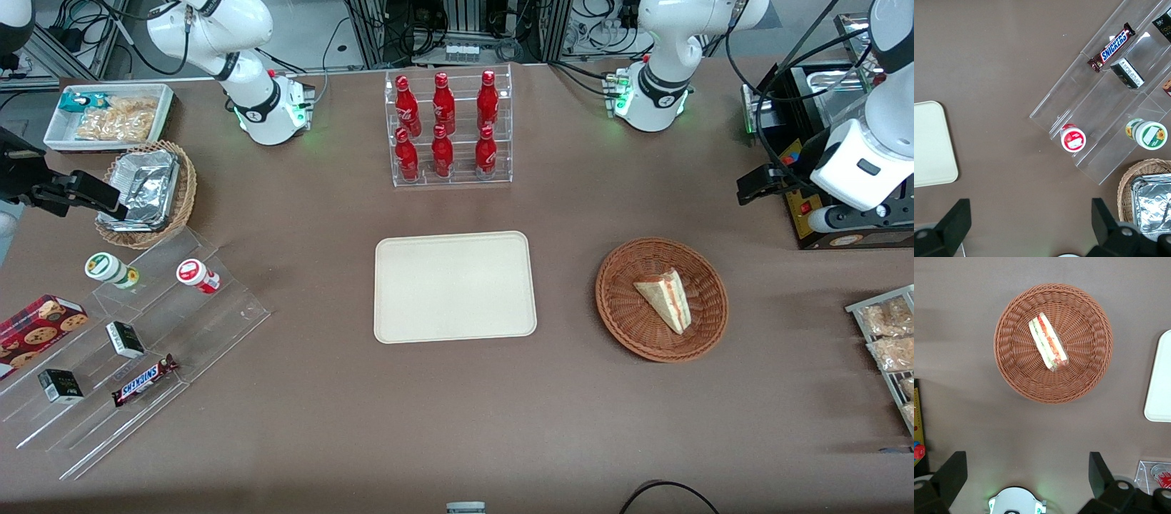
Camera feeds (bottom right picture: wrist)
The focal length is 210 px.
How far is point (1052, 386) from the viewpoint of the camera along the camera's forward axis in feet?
1.910

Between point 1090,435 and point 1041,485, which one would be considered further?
point 1041,485

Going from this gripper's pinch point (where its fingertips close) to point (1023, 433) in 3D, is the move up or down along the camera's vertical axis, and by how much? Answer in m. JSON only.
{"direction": "down", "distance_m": 0.097}

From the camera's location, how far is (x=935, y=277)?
1.721 feet

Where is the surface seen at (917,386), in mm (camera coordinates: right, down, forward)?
(-362, 2, 602)

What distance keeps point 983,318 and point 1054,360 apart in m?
0.242

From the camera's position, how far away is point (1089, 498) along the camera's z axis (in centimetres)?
71.6

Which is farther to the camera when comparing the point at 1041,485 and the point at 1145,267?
the point at 1041,485

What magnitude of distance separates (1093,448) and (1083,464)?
0.224 feet

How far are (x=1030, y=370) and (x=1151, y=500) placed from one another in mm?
493

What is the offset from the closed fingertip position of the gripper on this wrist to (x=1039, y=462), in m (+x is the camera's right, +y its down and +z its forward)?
(-0.001, 0.200, 0.517)

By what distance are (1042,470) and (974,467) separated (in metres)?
0.227

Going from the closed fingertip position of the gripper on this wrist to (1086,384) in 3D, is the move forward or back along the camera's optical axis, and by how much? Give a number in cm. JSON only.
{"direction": "forward", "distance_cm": 38.1}

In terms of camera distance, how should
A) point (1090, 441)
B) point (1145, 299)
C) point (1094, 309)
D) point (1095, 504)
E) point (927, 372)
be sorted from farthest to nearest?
point (1090, 441), point (927, 372), point (1145, 299), point (1094, 309), point (1095, 504)

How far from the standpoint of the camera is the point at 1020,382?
1.839 ft

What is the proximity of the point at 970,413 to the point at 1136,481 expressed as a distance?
1.943 ft

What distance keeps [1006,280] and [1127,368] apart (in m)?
0.396

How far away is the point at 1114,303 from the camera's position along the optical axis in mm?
527

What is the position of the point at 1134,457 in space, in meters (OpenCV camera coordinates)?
(0.298, 0.233, 0.661)

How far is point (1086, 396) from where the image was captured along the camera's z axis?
1.983 ft

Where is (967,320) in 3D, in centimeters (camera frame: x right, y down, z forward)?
(-19.9, -17.2, 55.2)

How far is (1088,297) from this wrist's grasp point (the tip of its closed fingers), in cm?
41.6

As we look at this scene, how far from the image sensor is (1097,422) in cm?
62.8

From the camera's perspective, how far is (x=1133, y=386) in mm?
590

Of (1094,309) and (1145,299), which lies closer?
(1094,309)

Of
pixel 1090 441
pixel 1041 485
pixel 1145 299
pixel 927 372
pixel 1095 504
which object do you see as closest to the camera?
pixel 1095 504

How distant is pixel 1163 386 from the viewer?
58.5cm
